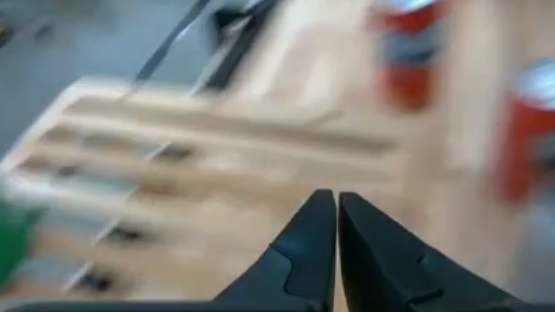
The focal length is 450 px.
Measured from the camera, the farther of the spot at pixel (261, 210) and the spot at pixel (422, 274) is the spot at pixel (261, 210).
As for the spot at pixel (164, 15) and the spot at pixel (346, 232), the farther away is the spot at pixel (164, 15).
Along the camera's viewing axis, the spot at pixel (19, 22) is 2.56 metres out.
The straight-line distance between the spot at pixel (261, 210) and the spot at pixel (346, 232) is 0.14 metres.
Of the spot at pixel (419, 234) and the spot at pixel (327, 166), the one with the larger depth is the spot at pixel (419, 234).
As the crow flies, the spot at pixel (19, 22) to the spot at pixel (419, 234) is 2.82 metres.
